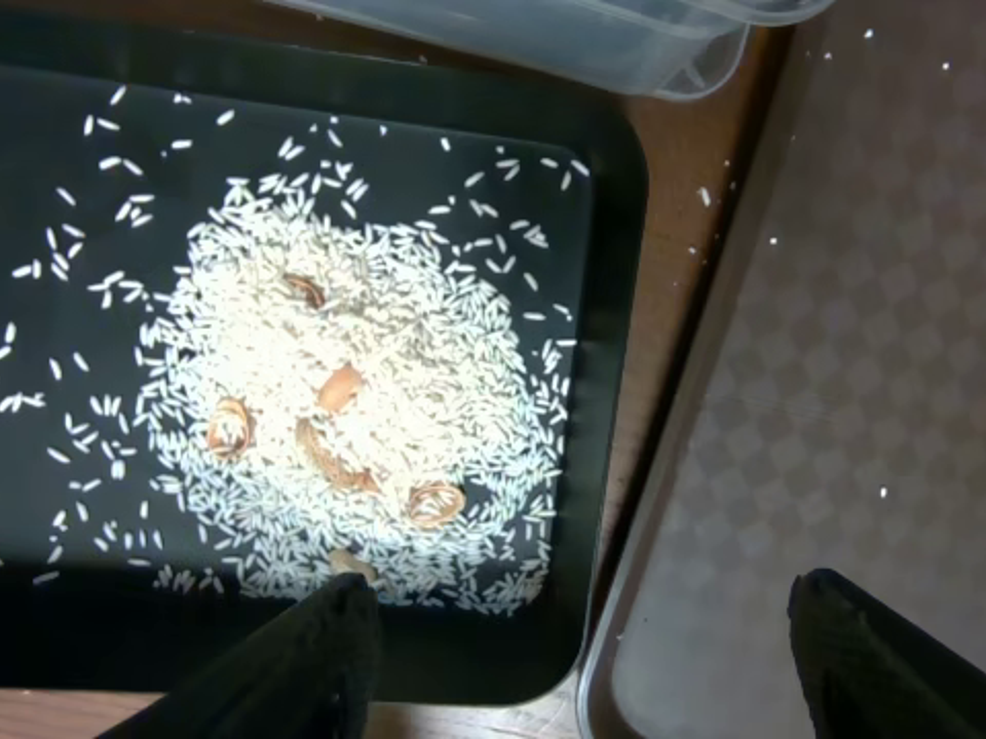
**Question:** distance gripper fingertips→the black tray at pixel <103, 635>?
1. 20.8cm
2. 13.1cm
**Answer:** 1

